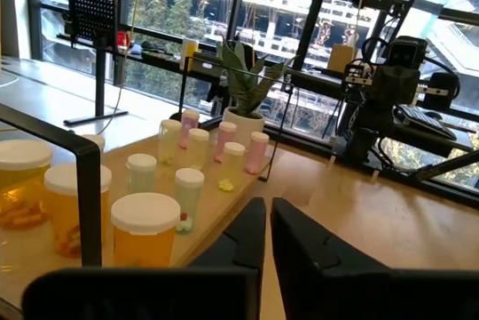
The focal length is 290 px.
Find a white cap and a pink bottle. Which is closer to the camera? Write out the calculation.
White cap: pixel (17, 155), depth: about 22.5 cm
Pink bottle: pixel (259, 138), depth: about 42.1 cm
Depths: 22.5 < 42.1
Closer to the camera: white cap
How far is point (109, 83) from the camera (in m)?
3.58
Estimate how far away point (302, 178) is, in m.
0.56
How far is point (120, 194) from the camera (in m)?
0.31
